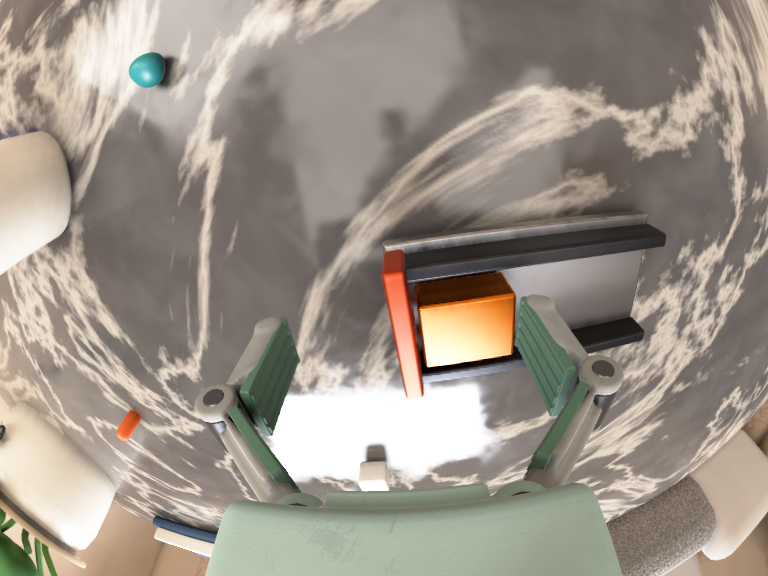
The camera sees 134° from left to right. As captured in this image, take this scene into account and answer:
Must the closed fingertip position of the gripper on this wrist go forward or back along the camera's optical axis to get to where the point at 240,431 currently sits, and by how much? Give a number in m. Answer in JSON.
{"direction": "back", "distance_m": 0.054}

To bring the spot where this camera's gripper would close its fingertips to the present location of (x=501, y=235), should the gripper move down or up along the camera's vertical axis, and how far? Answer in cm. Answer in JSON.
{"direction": "up", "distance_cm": 4.3}

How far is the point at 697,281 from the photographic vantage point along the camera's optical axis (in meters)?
0.169

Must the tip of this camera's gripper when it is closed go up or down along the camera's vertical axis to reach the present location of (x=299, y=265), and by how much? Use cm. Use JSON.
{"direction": "up", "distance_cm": 3.0}

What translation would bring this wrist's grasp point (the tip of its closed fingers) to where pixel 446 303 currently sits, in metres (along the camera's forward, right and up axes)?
(0.006, 0.019, 0.011)

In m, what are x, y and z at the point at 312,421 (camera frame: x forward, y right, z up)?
(0.239, -0.056, -0.105)

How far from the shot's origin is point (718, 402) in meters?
0.245

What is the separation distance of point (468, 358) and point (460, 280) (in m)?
0.038

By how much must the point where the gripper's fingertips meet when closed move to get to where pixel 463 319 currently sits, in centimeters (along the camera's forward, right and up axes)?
(0.9, 2.7, 0.4)

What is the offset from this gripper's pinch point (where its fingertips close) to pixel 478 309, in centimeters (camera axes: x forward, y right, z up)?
(0.6, 3.3, 0.8)

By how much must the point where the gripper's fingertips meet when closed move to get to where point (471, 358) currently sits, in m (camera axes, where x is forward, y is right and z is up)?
(0.019, 0.034, -0.017)

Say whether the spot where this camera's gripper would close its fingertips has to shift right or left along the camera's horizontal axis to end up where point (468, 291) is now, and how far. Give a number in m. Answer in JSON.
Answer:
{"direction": "right", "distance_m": 0.030}

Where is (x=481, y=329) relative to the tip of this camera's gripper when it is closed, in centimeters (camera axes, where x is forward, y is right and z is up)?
(1.1, 3.6, -0.1)

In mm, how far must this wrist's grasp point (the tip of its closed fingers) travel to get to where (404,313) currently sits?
9

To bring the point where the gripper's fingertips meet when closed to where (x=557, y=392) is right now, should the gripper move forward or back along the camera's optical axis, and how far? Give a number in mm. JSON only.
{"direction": "back", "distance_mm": 42}

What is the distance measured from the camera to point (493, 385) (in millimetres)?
215

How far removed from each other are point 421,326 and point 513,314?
4.3cm

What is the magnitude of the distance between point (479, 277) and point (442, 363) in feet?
0.150

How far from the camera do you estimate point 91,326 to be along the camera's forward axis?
208mm

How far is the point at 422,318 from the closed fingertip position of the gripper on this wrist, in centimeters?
1.3
